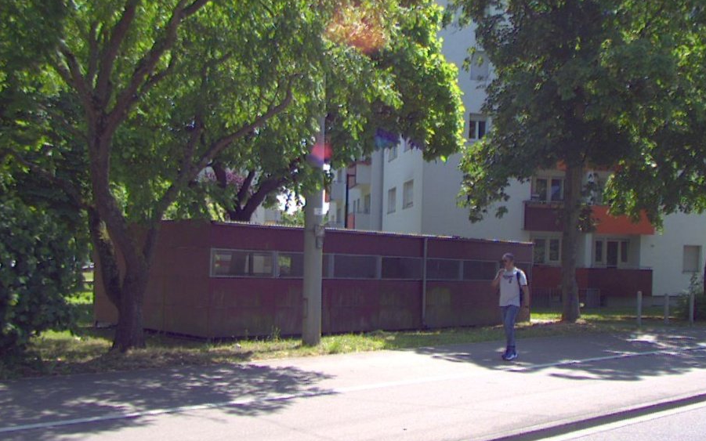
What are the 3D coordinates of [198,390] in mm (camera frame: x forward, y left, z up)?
(8417, 1716, -1815)

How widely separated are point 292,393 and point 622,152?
13.3 meters

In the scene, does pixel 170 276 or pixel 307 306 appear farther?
pixel 170 276

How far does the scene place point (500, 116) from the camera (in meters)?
20.3

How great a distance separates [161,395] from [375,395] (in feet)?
7.86

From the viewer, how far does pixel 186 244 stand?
1524cm

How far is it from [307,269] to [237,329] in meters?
2.35

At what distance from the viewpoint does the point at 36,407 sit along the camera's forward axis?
7.06 metres

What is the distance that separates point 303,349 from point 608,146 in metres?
10.7

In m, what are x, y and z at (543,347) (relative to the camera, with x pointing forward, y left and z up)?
(14.38, -3.42, -2.23)

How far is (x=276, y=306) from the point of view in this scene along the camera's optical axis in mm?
15831

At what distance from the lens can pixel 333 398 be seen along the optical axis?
27.6 feet

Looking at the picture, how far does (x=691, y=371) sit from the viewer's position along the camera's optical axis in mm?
12008

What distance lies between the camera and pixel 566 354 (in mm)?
13445

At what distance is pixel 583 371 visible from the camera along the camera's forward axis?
453 inches

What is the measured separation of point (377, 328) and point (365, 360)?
644 centimetres

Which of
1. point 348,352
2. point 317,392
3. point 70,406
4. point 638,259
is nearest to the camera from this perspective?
point 70,406

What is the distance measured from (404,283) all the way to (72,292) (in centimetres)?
1029

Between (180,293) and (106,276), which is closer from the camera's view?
(106,276)

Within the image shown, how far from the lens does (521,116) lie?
22925 mm

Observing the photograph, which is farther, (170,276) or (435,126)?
(435,126)

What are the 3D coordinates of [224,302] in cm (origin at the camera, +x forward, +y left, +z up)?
(1486, 250, -154)

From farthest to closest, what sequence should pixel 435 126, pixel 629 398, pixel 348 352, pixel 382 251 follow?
pixel 435 126, pixel 382 251, pixel 348 352, pixel 629 398
